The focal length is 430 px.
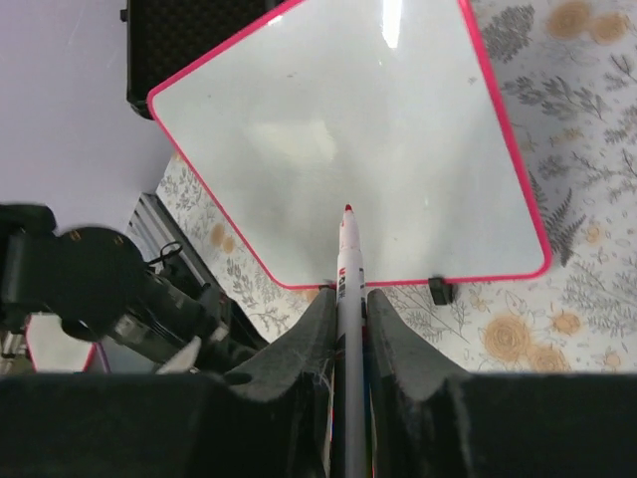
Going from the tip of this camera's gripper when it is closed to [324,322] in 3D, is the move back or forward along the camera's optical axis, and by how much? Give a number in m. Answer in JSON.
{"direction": "back", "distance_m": 0.039}

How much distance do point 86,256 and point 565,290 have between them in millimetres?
369

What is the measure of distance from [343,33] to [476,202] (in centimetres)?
16.4

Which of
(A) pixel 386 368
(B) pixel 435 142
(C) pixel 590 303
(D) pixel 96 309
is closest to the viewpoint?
(A) pixel 386 368

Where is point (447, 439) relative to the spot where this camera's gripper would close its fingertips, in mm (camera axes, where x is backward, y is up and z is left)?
(112, 2, 1)

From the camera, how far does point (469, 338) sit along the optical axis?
0.418m

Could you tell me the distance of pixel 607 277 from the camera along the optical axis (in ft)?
1.121

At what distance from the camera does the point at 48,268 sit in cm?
24.9

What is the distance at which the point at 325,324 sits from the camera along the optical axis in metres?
0.109

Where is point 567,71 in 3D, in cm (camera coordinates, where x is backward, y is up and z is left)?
(-39.1, 16.0, -23.8)

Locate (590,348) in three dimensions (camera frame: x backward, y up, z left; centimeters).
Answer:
(-34.3, -9.2, -23.0)

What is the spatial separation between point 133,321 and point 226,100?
0.213 m

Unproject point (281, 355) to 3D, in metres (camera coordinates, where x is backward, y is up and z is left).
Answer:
(-0.088, -0.024, 0.007)

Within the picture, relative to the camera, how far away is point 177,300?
339 millimetres

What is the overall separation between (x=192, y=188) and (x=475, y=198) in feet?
2.002

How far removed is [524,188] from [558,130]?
12.6 cm

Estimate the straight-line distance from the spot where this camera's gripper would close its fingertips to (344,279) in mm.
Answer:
7

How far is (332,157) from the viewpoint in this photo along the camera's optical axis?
38.6 centimetres

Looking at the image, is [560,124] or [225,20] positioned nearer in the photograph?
[560,124]

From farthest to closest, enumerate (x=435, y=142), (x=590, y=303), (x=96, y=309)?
(x=590, y=303) → (x=435, y=142) → (x=96, y=309)

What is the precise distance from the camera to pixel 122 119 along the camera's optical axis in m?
0.865

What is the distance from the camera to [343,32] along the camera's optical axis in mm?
306

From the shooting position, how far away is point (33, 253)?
0.807ft

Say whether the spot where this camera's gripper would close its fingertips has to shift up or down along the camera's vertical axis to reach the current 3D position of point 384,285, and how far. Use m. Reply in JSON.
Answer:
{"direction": "down", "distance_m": 0.030}

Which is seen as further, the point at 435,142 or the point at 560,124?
the point at 560,124

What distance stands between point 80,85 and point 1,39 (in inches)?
4.64

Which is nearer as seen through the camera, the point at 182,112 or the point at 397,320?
the point at 397,320
